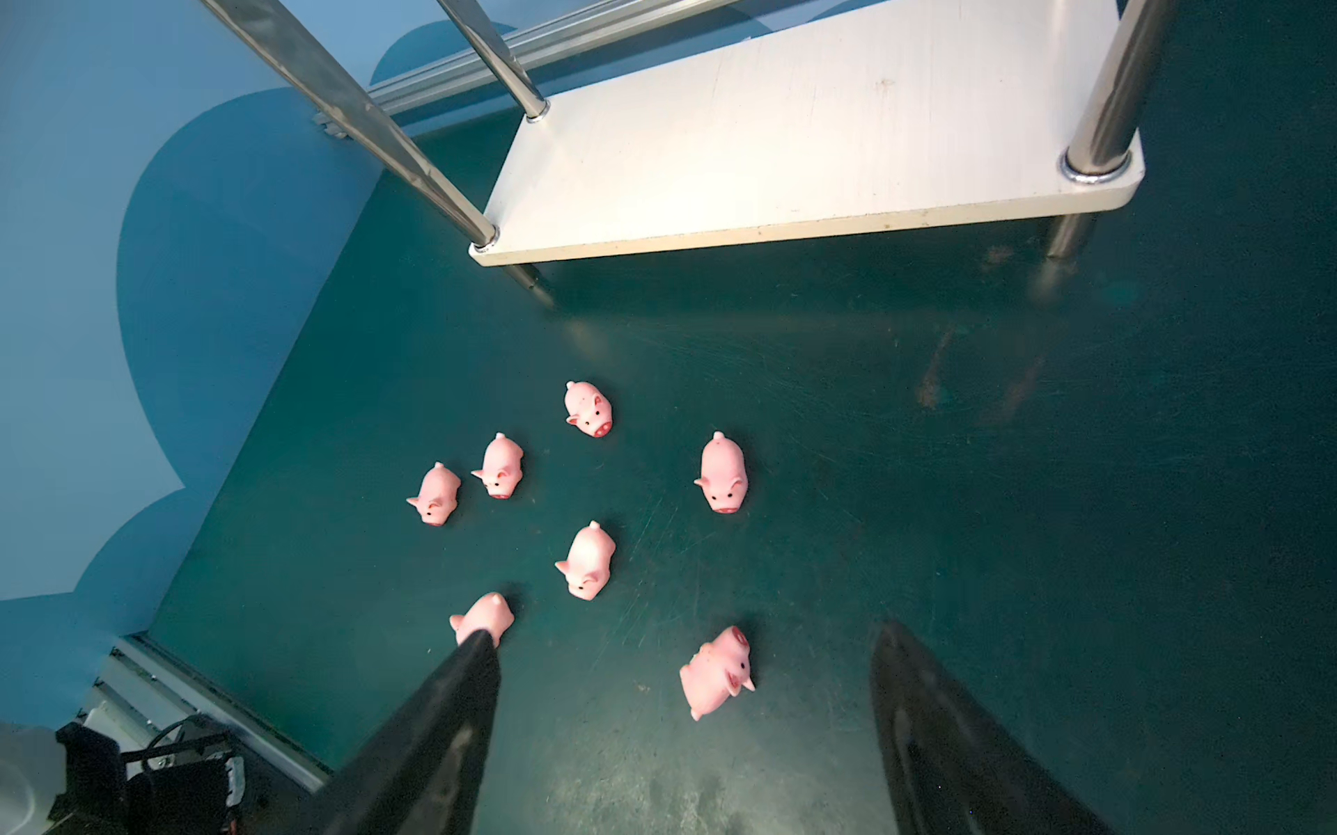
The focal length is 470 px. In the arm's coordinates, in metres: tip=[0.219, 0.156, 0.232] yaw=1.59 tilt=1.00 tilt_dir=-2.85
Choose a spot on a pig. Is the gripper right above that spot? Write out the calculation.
Pig: at (717, 671)
Going straight down, the gripper lands at: (814, 646)
Error right in the picture ≈ -0.051 m
Error up in the picture ≈ -0.011 m
Picture right, in the arm's axes = (cos(yaw), sin(yaw)) = (cos(1.59), sin(1.59)) = (-0.019, 1.000)
Picture up, in the arm's axes = (-sin(yaw), cos(yaw)) = (-1.000, -0.019)
Move = error right × picture right + error up × picture up = -0.051 × (-0.019, 1.000) + (-0.011) × (-1.000, -0.019) = (0.012, -0.051) m
Goal = tip + move = (0.219, 0.156) + (0.012, -0.051) = (0.231, 0.105) m
Length of the move = √(0.012² + (-0.051)²) = 0.052 m
Lined up (within 0.02 m)? 0.052 ≥ 0.02, so no
